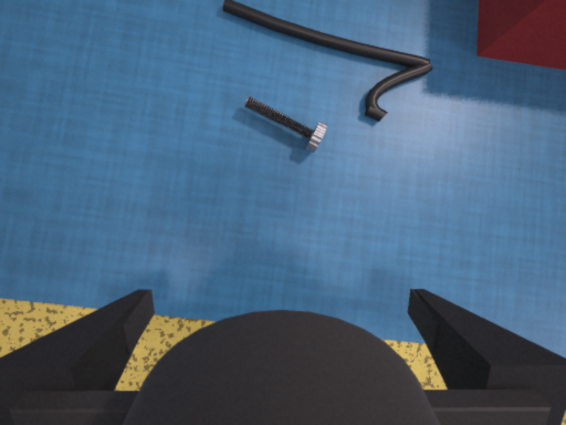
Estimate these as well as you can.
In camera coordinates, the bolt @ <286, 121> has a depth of 16.1 cm.
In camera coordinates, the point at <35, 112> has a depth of 15.8 cm.
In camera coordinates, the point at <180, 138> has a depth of 16.4 cm.
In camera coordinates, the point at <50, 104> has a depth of 15.9 cm.
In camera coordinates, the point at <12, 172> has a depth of 15.4 cm.
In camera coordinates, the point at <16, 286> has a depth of 15.0 cm.
